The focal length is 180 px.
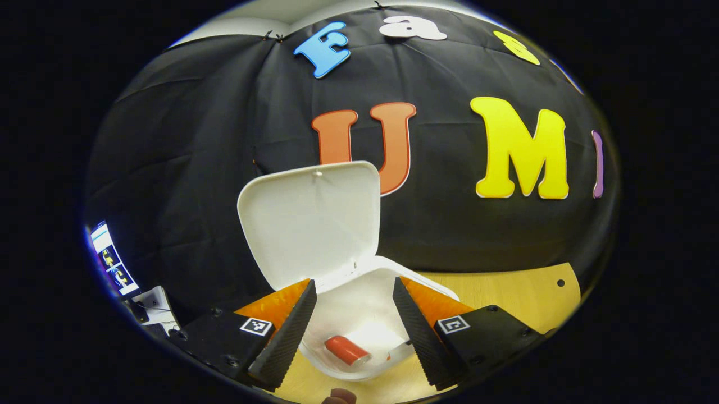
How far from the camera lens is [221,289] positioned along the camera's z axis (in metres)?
0.491

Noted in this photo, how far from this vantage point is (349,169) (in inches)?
8.36

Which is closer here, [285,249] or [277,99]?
[285,249]

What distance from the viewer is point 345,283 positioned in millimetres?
237

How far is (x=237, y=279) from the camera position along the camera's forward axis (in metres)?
0.548

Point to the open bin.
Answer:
(359, 313)

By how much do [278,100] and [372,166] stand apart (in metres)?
0.548

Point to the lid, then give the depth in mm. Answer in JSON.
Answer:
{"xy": [312, 221], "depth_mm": 206}

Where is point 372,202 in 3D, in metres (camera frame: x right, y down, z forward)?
(0.019, -0.006, 0.248)

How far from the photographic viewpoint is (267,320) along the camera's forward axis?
0.072 meters

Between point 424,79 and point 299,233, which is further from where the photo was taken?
point 424,79

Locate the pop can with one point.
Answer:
(347, 349)

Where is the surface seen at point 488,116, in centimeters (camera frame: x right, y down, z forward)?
(31.6, -24.6, 29.5)

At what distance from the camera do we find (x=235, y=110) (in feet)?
1.511

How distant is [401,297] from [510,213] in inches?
16.70

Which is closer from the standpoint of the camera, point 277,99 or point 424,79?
point 424,79

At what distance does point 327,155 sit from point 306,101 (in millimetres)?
233

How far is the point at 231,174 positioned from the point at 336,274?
21.55 inches

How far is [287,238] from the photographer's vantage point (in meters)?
0.194

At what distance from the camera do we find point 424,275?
55.0 cm
